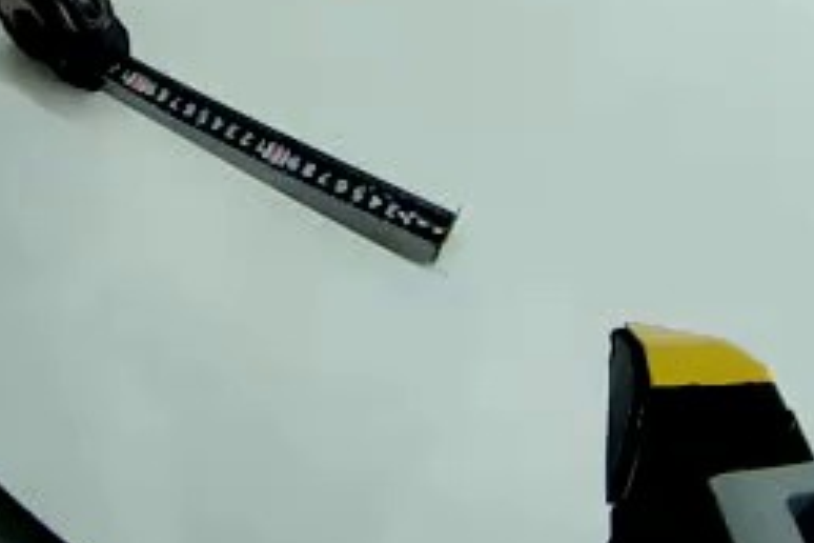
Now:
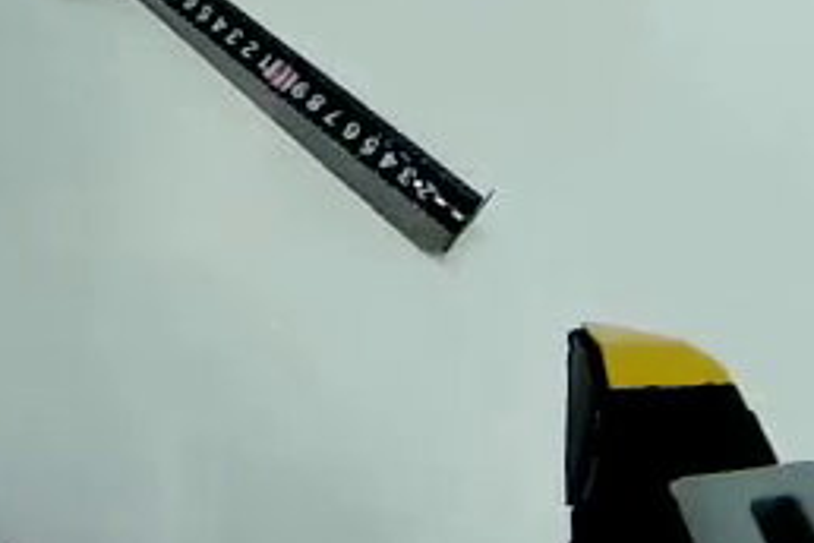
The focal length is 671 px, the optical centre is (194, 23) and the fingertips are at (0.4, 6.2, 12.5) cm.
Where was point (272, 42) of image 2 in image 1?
[264, 129]
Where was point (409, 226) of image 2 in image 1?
[402, 248]
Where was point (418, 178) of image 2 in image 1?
[401, 210]
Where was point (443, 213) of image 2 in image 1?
[427, 232]
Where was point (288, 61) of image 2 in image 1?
[279, 142]
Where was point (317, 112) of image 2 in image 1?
[311, 177]
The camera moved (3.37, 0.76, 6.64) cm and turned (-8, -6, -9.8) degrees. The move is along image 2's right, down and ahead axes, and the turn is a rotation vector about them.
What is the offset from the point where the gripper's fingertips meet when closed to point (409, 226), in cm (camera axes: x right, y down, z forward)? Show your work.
Match in image 1: (402, 248)
Lens distortion: too large to triangulate
Estimated depth ~ 24.0 cm
Right of the camera ~ 8.3 cm
Down from the camera ~ 7.8 cm
Offset = (right, down, depth) - fingertips = (8.3, 7.8, 24.0) - (0.4, 6.2, 12.5) = (7.9, 1.6, 11.5) cm
Between the fingers? no
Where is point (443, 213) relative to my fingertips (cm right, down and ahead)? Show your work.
Match in image 1: (427, 232)
Lens distortion: too large to triangulate
Estimated depth ~ 23.3 cm
Right of the camera ~ 9.3 cm
Down from the camera ~ 7.1 cm
Offset = (right, down, depth) - fingertips = (9.3, 7.1, 23.3) - (0.4, 6.2, 12.5) = (8.9, 0.9, 10.8) cm
Between the fingers? no
